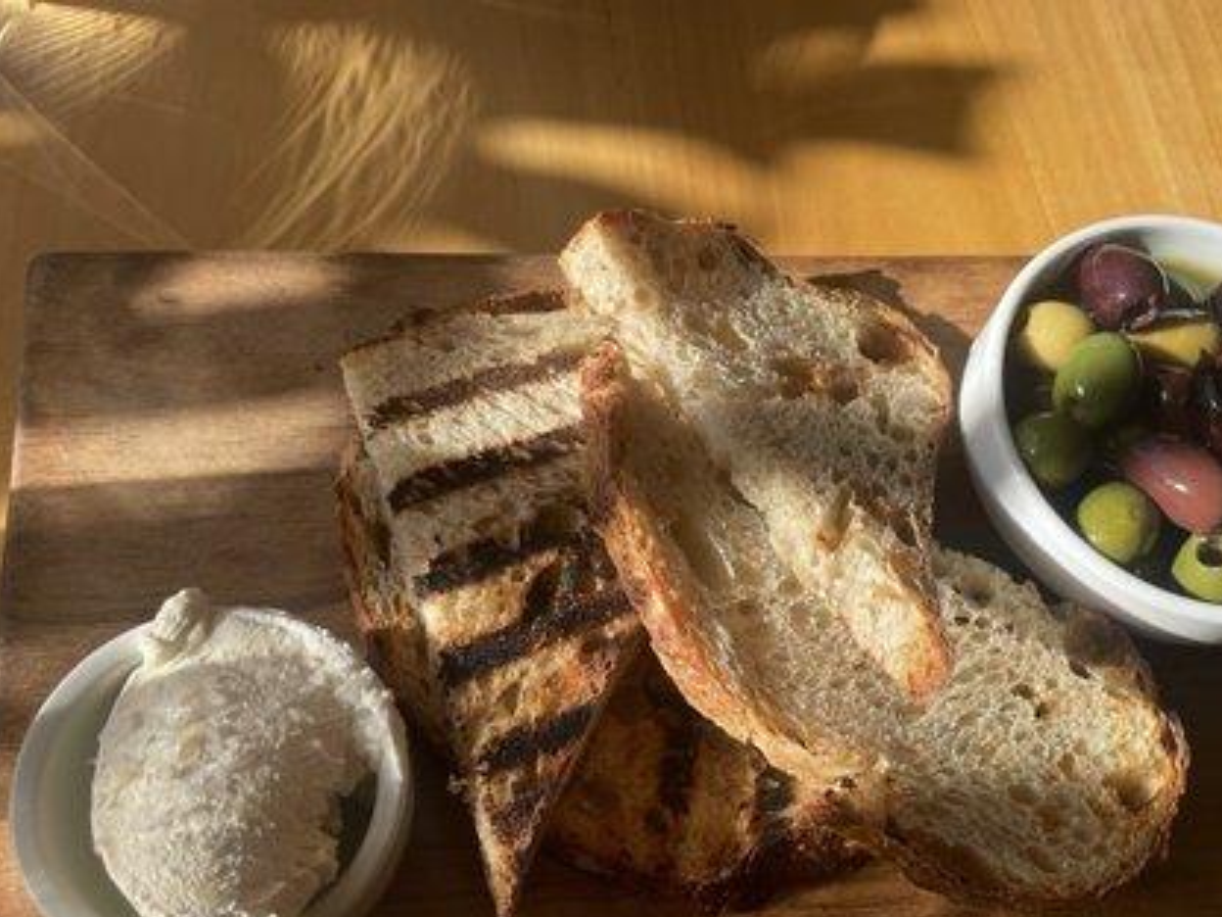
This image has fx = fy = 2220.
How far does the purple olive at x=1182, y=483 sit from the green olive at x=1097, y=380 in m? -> 0.028 m
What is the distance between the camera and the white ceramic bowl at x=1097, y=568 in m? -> 0.467 m
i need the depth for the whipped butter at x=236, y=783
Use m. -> 0.420 m
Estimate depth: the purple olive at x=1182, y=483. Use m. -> 0.463 m
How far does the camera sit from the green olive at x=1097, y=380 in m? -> 0.465 m
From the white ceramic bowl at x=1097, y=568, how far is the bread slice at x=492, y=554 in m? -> 0.127 m
